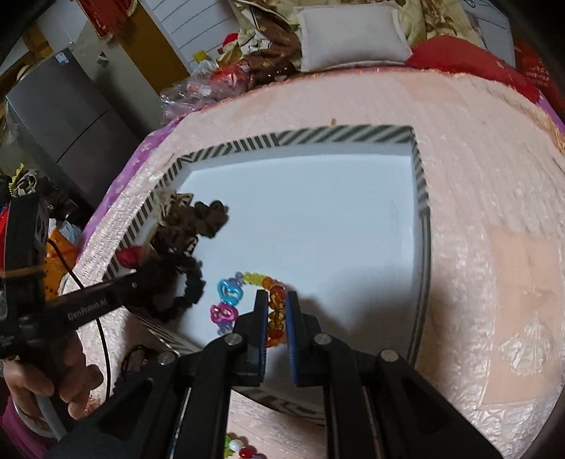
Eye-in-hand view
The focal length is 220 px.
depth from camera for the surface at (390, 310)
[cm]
Estimated at 11.7cm.
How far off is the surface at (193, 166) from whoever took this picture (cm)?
The camera is 31.6cm from the surface at (193, 166).
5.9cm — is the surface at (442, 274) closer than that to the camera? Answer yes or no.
No
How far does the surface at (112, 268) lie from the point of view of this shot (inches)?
The camera is 9.2in from the surface at (112, 268).
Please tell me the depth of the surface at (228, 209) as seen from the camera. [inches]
Roughly 9.2in.
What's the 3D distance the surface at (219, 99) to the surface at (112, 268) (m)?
Straight line: 0.759m.
